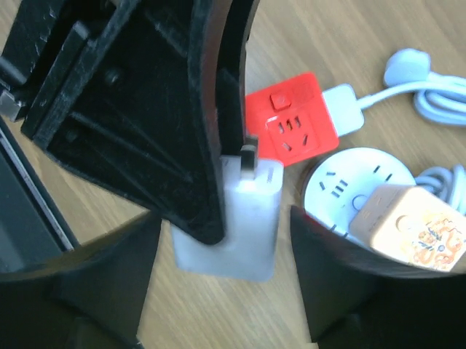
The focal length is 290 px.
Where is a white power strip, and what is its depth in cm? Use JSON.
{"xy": [245, 254], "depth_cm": 14.3}
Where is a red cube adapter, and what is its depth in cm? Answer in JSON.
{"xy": [287, 113], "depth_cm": 20.7}
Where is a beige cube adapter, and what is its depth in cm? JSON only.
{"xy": [403, 222], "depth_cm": 19.7}
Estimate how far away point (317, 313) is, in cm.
9.3
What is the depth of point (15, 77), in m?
0.09
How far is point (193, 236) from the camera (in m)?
0.13
